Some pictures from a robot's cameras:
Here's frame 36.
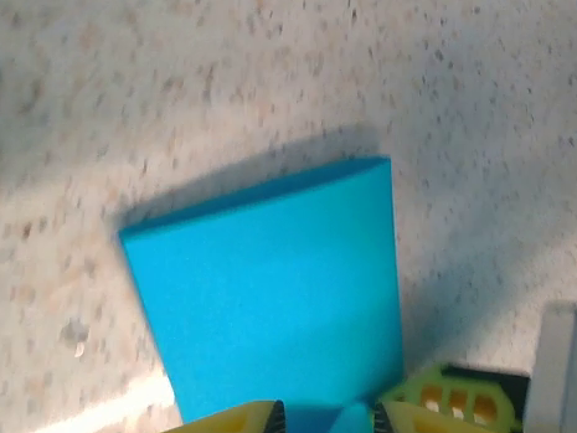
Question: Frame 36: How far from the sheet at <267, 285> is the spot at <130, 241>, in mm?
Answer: 47 mm

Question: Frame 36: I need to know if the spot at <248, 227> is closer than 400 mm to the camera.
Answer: yep

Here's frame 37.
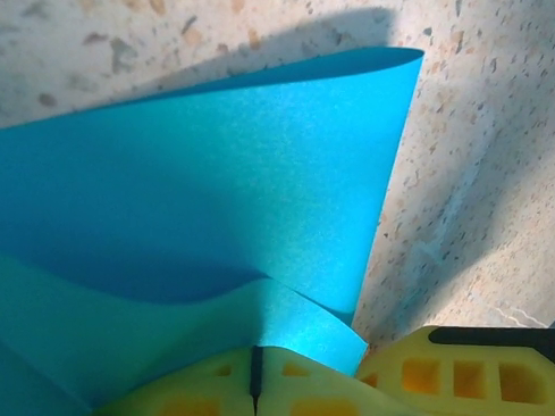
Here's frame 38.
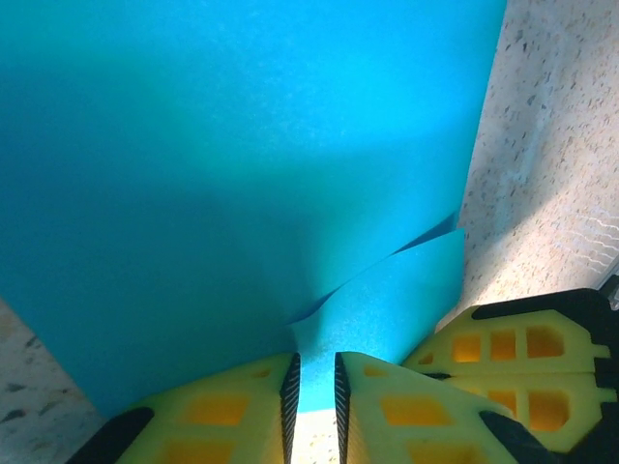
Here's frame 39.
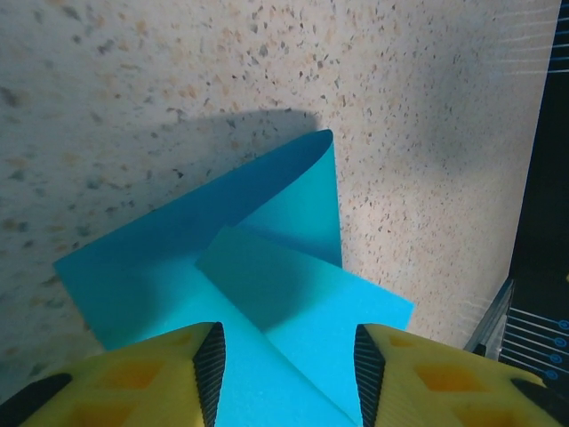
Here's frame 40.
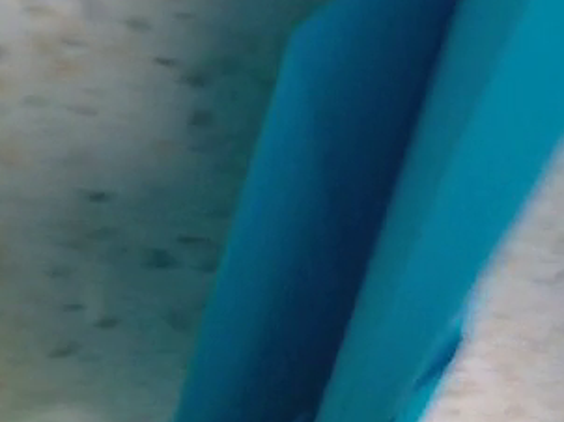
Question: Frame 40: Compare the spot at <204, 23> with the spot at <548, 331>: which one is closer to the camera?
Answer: the spot at <204, 23>

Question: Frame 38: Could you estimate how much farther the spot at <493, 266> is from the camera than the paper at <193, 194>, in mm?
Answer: 102 mm

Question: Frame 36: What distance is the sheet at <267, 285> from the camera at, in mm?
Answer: 164 mm

